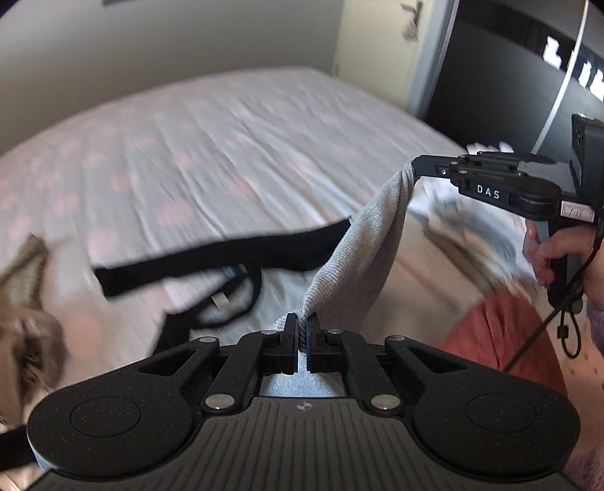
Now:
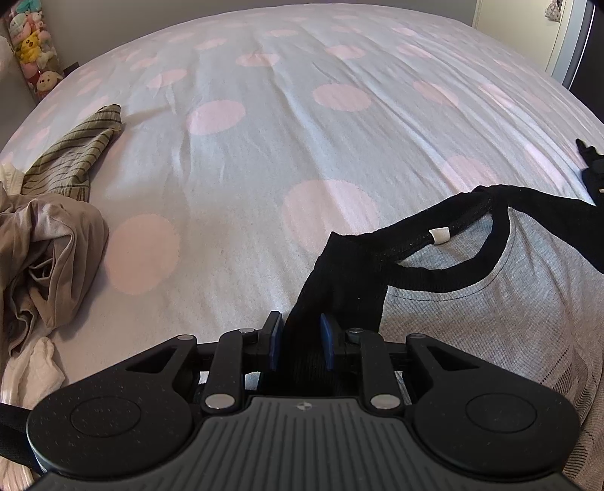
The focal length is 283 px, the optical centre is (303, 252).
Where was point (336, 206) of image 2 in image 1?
[169, 297]
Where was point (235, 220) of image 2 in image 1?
[123, 313]
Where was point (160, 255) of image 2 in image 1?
[93, 337]
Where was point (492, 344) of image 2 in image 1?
hidden
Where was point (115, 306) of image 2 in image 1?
[77, 366]
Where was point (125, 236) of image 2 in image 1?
[72, 329]
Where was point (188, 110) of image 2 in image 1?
[86, 239]
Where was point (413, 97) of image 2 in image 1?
[223, 200]
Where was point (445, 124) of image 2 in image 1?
[241, 218]
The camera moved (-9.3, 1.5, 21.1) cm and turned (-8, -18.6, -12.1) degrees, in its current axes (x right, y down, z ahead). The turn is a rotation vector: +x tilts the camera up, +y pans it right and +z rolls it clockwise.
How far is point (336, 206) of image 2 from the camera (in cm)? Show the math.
In image 1: (169, 297)
Lens distortion: too large to triangulate
Depth by eye ≈ 20.9 cm
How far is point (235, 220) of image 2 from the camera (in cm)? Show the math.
In image 1: (123, 313)
Lens distortion: too large to triangulate
Depth by eye ≈ 20.5 cm
